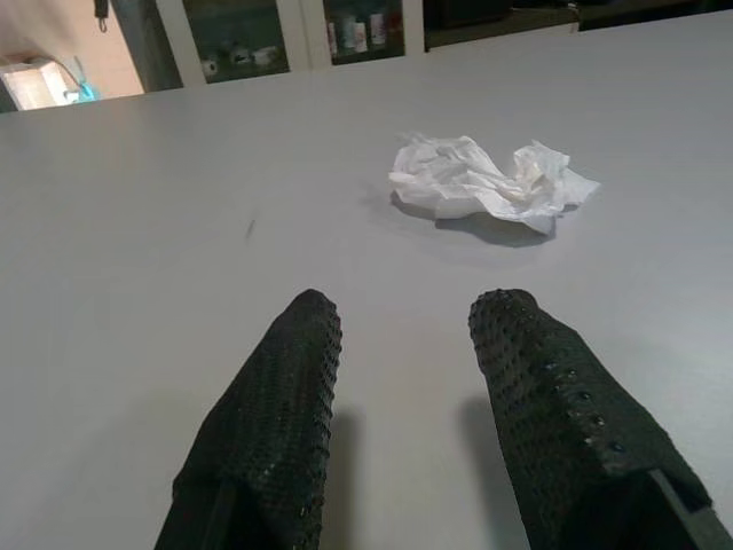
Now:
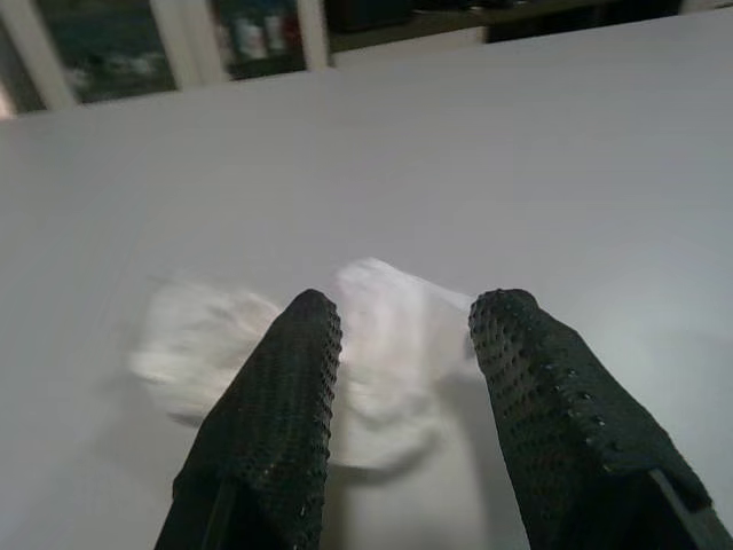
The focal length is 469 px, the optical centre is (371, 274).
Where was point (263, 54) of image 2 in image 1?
[366, 48]
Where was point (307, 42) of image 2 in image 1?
[408, 35]
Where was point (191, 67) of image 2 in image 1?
[299, 58]
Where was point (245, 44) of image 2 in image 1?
[351, 39]
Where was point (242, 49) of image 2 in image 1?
[347, 44]
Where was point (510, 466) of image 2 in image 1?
on the gripper
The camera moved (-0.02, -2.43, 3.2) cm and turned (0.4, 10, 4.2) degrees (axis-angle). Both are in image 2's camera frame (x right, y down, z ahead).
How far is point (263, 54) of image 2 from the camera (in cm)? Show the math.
Match in image 1: (366, 48)
Lens distortion: small
With the camera's turn undone = (366, 48) rotated by (-0.4, -10, -4.2) degrees = (266, 51)
Parallax in x = 266 - 263 = 3 px, too small to triangulate
Depth: about 99.3 cm
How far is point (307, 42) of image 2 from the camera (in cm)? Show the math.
Match in image 1: (408, 35)
Lens distortion: small
With the camera's turn undone = (408, 35) rotated by (-0.4, -10, -4.2) degrees = (308, 39)
Parallax in y = 39 - 42 = -3 px, too small to triangulate
Depth: about 99.3 cm
